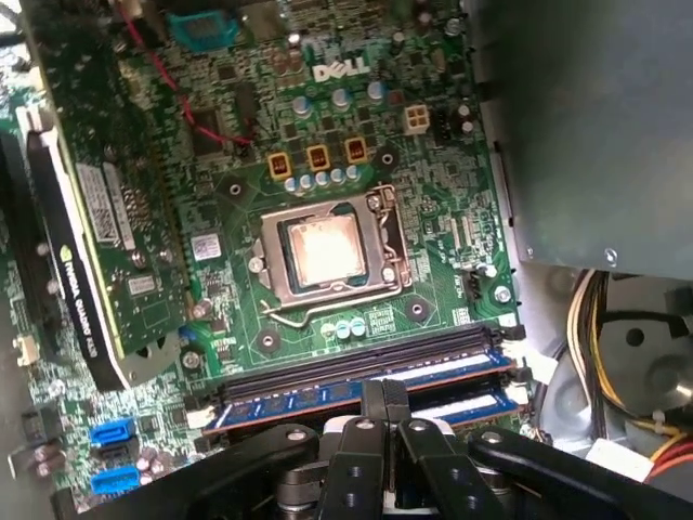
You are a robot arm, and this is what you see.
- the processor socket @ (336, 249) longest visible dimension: 75 mm
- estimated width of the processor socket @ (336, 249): 47 mm
